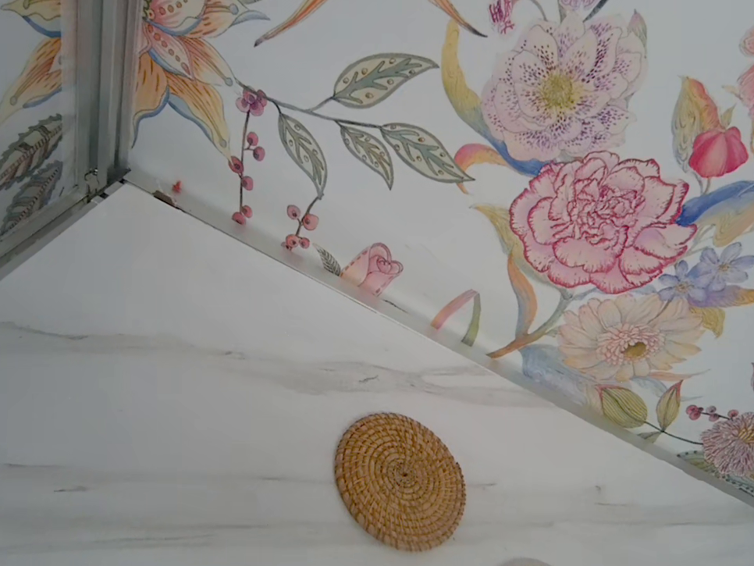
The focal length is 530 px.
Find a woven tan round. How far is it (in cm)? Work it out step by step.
Pixel: (399, 474)
Edges: (358, 421), (441, 543)
Size in the image = √((441 - 358)² + (543 - 421)²) = 148 px
Real size ≈ 10.6 cm
Distance = focal length · real size / size in the image = 530 · 10.6 / 148 = 38.0 cm
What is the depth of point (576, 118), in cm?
43.2
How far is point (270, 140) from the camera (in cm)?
48.7
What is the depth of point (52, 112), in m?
0.443
